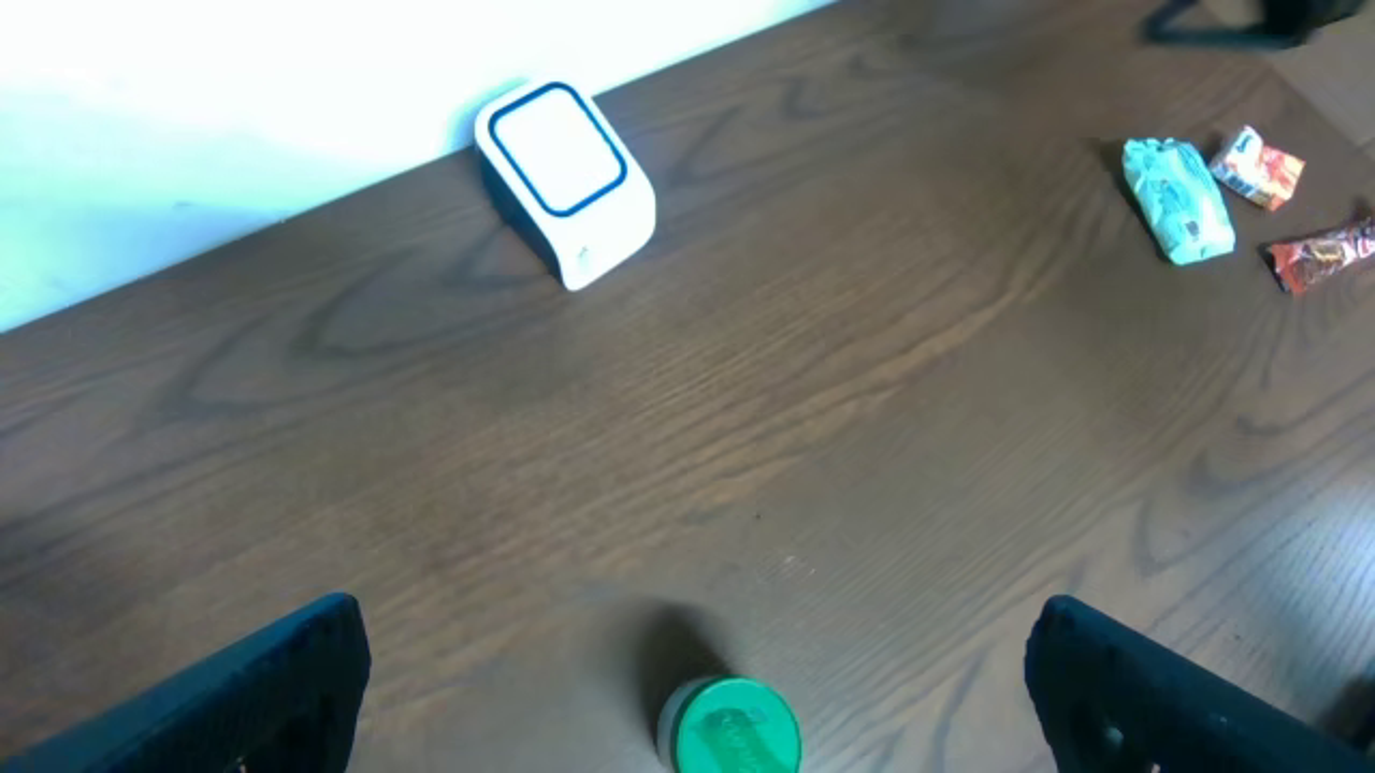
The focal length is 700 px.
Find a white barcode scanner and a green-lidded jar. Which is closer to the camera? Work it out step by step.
White barcode scanner: at (566, 181), depth ≈ 47.9 cm
Green-lidded jar: at (727, 720), depth ≈ 35.8 cm
Compare the depths: 35.8 < 47.9
Answer: green-lidded jar
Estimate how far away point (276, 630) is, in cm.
8.3
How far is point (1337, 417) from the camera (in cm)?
60.6
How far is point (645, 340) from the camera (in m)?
0.522
